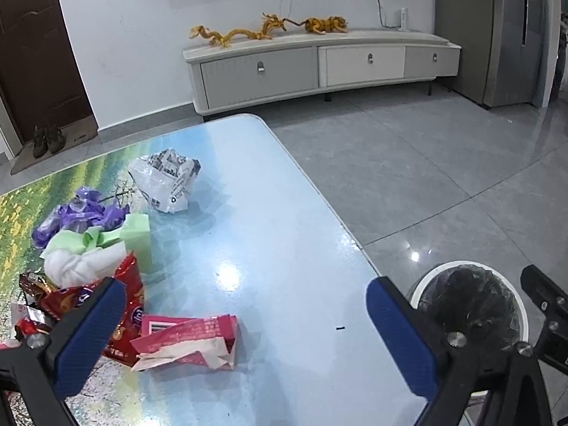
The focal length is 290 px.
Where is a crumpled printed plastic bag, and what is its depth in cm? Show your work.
Location: (169, 179)
Edges: (151, 206), (170, 148)
Size in the image = √((170 − 151)² + (206 − 148)²) = 61 px
Actual size ≈ 6.6 cm
Depth = focal length × actual size ÷ size in the image = 290 × 6.6 ÷ 61 = 31.4 cm
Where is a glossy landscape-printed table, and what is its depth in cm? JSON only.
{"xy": [288, 253], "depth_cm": 24.0}
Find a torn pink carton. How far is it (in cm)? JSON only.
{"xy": [190, 339], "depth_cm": 16.5}
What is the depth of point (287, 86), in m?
1.362
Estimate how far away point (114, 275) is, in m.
0.187
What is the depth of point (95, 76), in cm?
134.8
